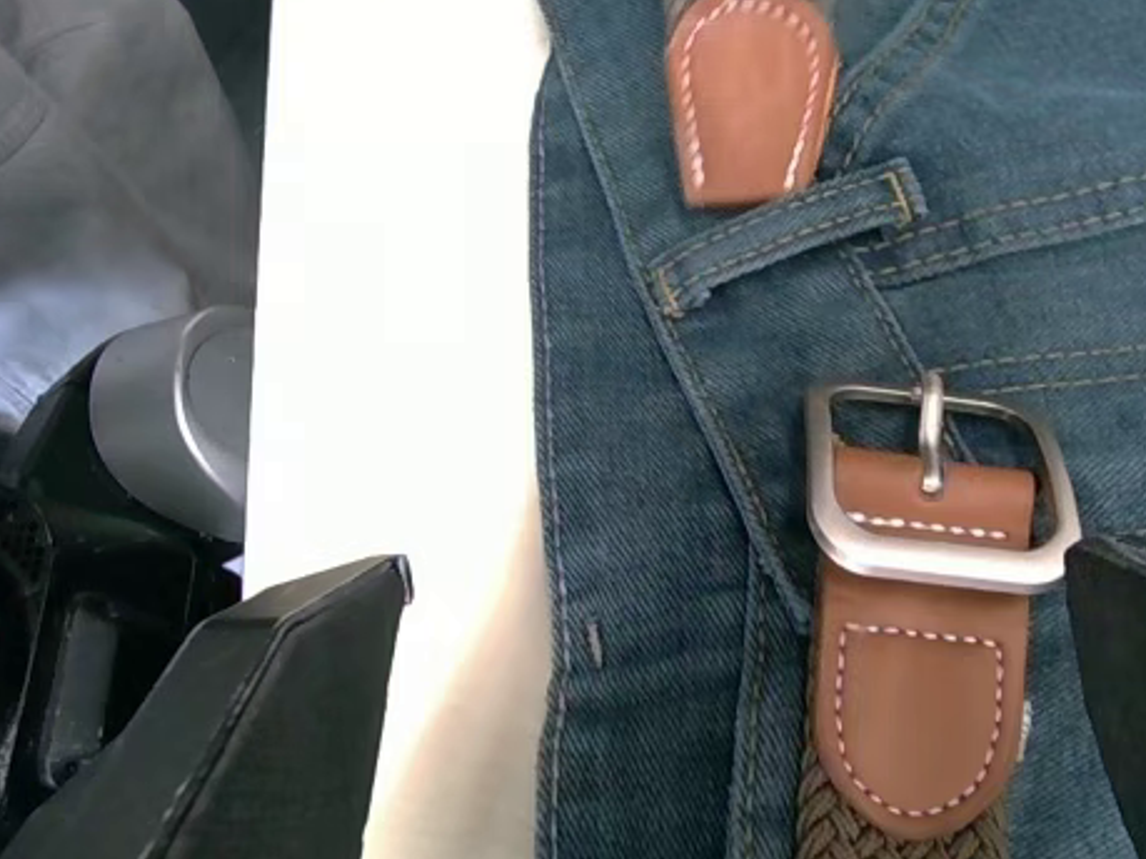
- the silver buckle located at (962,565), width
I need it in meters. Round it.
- Close to 0.04 meters.
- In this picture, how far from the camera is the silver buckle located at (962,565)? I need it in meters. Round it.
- Roughly 0.13 meters from the viewpoint.
